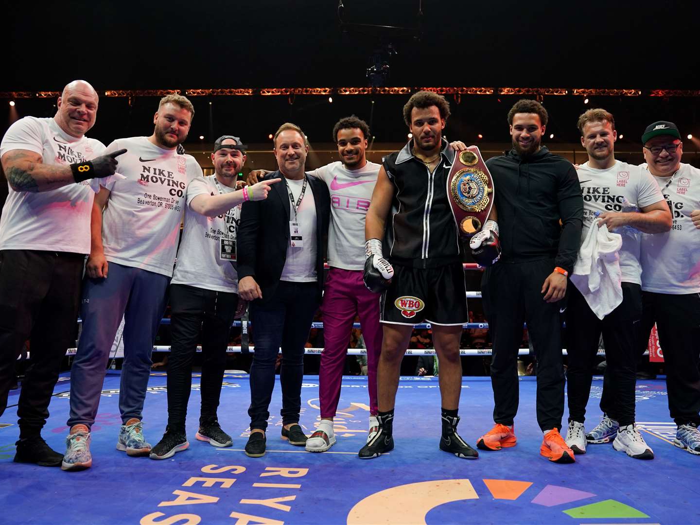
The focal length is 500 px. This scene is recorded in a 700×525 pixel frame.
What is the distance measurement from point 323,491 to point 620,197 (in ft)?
6.57

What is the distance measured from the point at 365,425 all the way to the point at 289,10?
7.50 m

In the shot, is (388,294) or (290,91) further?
(290,91)

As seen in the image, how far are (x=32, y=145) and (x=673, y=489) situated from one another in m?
2.83

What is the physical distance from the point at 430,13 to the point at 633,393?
741 cm

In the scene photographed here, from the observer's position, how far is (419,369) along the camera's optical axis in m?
5.59

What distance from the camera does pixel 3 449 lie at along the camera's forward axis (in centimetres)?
225

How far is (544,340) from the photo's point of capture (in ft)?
7.71

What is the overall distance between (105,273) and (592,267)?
224 centimetres

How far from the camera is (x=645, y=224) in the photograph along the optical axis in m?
2.44

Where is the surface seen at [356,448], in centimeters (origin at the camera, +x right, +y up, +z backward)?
(3, -87, -235)

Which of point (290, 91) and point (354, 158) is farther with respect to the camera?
point (290, 91)

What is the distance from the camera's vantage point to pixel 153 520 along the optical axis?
1474 mm

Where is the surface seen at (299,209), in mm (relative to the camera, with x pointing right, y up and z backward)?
(-262, 277, -2613)

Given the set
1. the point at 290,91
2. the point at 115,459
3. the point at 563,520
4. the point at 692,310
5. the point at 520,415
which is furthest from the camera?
the point at 290,91

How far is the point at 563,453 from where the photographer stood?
6.86 feet

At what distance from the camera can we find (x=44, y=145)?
2.20 meters

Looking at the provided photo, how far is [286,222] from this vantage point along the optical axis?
254cm

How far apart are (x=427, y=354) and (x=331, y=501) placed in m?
3.16

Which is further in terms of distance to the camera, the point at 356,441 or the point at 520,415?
the point at 520,415

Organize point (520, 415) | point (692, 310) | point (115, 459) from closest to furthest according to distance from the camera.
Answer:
point (115, 459)
point (692, 310)
point (520, 415)

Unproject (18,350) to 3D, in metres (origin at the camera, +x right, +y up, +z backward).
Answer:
(-1.33, -0.36, -2.03)

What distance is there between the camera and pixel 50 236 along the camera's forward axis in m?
2.11
